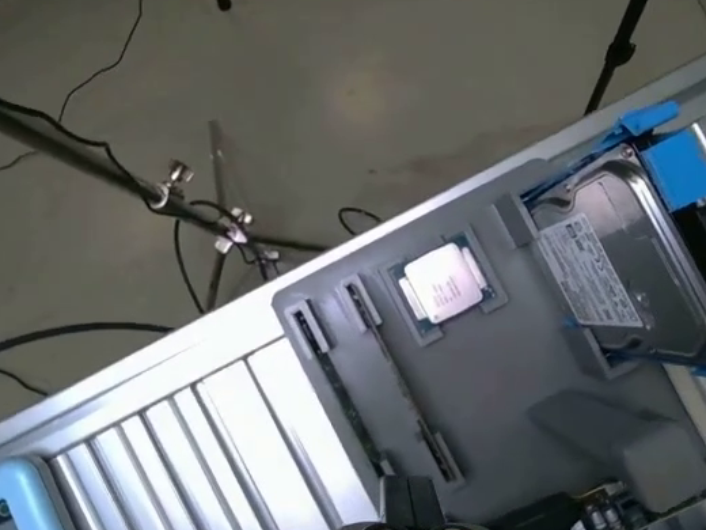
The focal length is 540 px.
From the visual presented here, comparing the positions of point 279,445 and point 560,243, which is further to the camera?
point 279,445

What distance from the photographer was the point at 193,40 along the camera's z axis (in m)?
1.28

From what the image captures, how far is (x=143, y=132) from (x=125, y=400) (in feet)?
3.42

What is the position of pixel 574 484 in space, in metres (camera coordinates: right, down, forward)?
(0.144, 0.142, 0.336)

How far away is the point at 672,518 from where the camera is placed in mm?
339

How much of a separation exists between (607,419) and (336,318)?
0.559ft

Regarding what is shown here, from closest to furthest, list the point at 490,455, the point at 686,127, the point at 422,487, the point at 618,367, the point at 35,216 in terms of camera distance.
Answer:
the point at 422,487, the point at 618,367, the point at 490,455, the point at 686,127, the point at 35,216

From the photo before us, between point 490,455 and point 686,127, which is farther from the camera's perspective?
point 686,127

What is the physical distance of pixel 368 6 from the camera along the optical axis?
4.212ft

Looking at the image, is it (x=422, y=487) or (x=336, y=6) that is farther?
(x=336, y=6)

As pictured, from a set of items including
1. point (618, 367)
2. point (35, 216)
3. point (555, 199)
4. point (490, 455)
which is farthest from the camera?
point (35, 216)

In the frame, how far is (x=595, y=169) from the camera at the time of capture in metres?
0.23

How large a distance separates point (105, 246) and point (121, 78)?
0.40 meters

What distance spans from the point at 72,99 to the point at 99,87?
0.229 ft

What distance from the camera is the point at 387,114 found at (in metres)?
1.26

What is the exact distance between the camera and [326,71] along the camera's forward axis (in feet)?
4.16

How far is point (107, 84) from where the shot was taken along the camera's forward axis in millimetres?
1273

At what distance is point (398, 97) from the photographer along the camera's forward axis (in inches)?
49.61

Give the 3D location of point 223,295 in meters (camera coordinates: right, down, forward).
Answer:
(-0.275, 0.066, 1.140)

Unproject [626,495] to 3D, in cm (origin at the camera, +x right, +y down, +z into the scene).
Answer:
(14.5, 12.2, 27.2)

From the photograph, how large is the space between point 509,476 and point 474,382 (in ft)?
0.21

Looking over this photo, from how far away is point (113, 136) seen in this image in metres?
1.26

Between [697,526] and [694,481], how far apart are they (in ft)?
0.60
